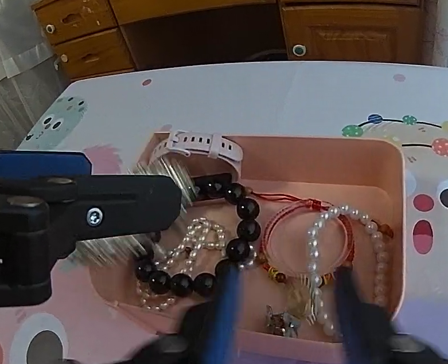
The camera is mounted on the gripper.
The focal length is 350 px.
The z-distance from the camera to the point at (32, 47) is 1141mm.
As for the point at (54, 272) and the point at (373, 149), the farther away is the point at (54, 272).
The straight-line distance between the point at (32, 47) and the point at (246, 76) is 1163mm.
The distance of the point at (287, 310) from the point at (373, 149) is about 114mm.
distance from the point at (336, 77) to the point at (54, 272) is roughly 323mm
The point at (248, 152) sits 244mm from the camera.
